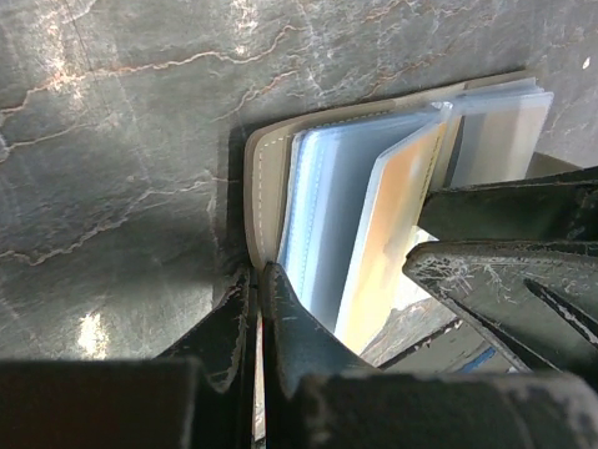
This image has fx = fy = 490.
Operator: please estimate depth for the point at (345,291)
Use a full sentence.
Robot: The z-distance from the camera to the point at (345,291) is 16.8 cm.
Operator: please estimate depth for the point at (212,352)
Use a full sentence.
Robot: The z-distance from the camera to the point at (212,352) is 8.3 cm.
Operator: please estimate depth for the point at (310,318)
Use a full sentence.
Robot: The z-distance from the camera to the point at (310,318) is 10.3 cm.
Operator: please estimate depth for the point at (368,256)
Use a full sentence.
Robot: The z-distance from the camera to the point at (368,256) is 16.7 cm.
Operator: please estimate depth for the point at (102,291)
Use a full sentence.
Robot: The z-distance from the camera to the point at (102,291) is 11.9 cm.
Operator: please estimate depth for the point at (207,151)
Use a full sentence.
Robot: The z-distance from the camera to the point at (207,151) is 12.1 cm.
